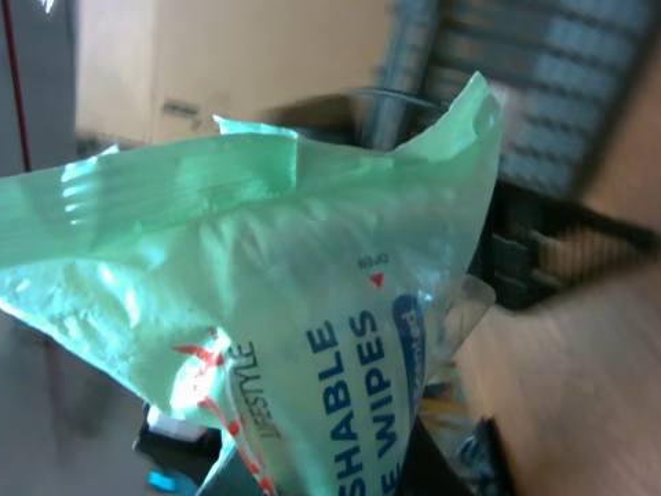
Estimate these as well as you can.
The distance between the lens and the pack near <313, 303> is 0.067 m.
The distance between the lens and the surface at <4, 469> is 2.356 m.
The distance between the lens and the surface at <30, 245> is 0.074 m.
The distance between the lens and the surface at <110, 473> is 2.562 m.
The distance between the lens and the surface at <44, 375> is 2.627 m.
